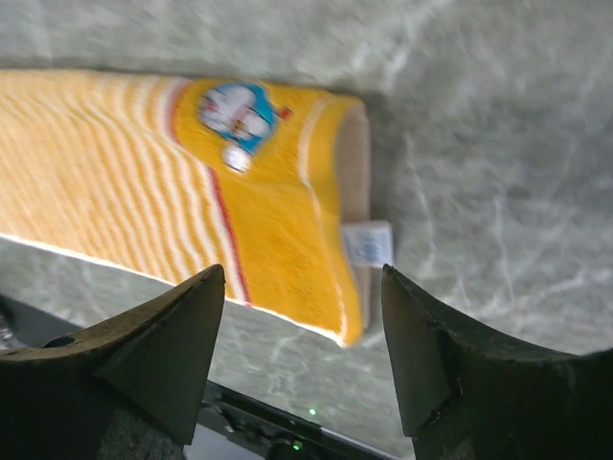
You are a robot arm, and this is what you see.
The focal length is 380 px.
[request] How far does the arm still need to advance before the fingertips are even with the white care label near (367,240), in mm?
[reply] It's 44 mm.
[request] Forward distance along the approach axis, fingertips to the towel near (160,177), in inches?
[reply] The towel near (160,177): 3.9 in.
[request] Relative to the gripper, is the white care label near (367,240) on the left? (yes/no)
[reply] No
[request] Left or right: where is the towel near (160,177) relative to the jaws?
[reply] Pretty sure it's left.
